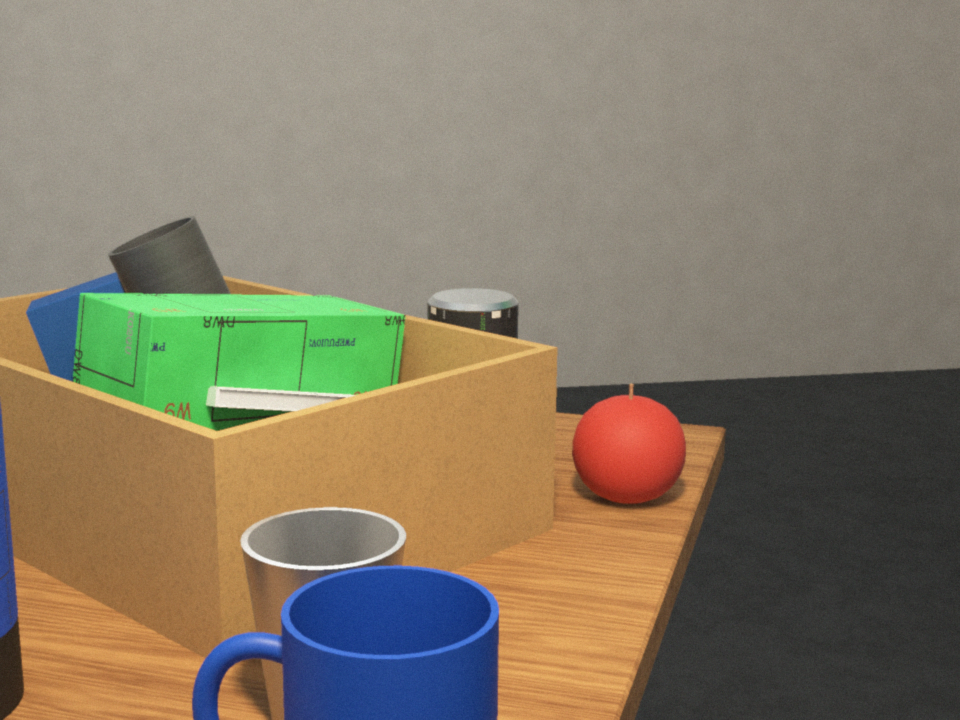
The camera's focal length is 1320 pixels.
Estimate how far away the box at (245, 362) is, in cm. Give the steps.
Physical size: about 20.9 cm
Endpoints: (74, 361), (399, 364)
Size in the image = sqrt((399 - 74)^2 + (364 - 361)^2) = 325 px
Depth = focal length * physical size / size in the image = 1320 * 20.9 / 325 = 84.9 cm
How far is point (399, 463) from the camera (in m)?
0.730
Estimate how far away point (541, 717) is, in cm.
61.6
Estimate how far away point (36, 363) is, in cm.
96.8
